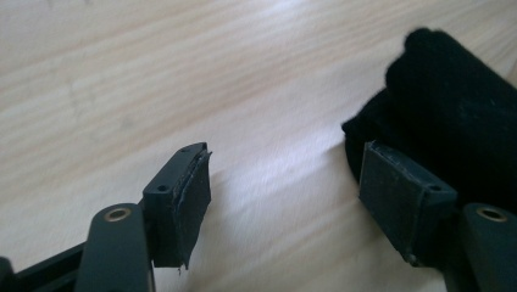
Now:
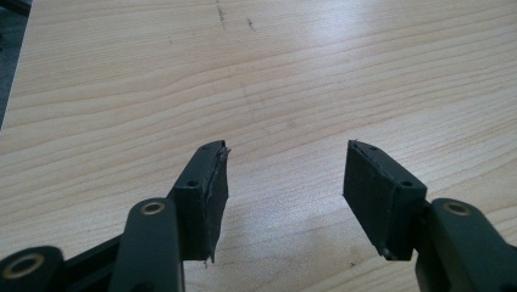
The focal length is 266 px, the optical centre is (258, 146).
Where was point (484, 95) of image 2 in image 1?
[365, 49]
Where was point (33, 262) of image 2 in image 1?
on the gripper
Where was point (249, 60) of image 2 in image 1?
[80, 45]
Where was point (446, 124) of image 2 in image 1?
[319, 93]
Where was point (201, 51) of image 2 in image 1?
[16, 41]
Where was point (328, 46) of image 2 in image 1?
[184, 13]
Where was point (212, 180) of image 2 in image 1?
on the gripper
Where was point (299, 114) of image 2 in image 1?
[138, 109]
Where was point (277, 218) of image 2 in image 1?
hidden
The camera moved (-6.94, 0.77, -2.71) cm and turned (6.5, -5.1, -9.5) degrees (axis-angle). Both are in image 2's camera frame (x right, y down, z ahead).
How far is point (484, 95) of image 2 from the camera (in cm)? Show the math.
Same point in image 1: (365, 49)
Lens distortion: small
Corrected for the turn = (365, 49) rotated by (-6.5, 5.1, 9.5) degrees = (402, 99)
Parallax in x = 402 - 484 = -82 px
Pixels from centre = 402 - 258 = 144 px
Depth = (focal length * move right - pixels from centre * move ahead) / parallax = (266 * (-6.94) - 144 * (-2.71)) / (-82) = (-1846.04 - (-390.24)) / (-82) = -1455.8 / (-82) = 17.8 cm
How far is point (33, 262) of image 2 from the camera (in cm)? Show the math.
Same point in image 1: it moves with the camera, so can't triangulate
Depth by eye ≈ 5.2 cm
